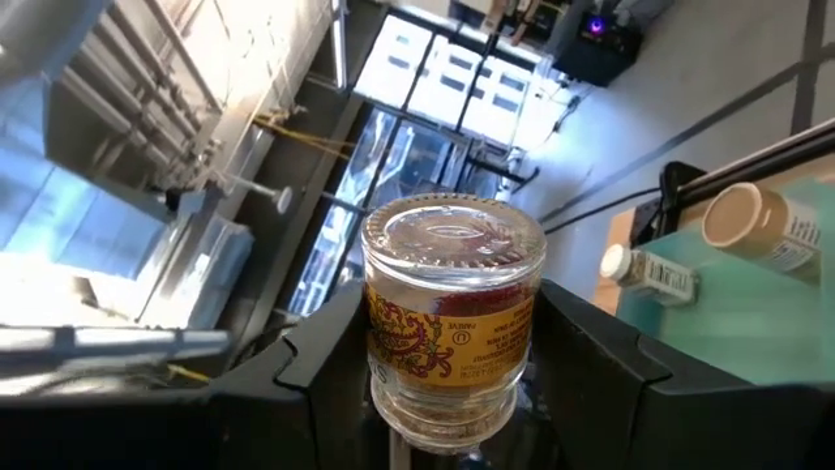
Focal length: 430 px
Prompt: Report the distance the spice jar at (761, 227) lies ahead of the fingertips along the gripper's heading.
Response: Approximately 21.3 centimeters.

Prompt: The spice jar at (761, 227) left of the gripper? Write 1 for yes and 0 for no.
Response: 0

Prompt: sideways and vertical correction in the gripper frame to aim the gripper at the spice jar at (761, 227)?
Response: 25.8 centimeters to the right and 5.6 centimeters down.

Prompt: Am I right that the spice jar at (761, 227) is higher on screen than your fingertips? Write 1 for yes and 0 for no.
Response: 1.

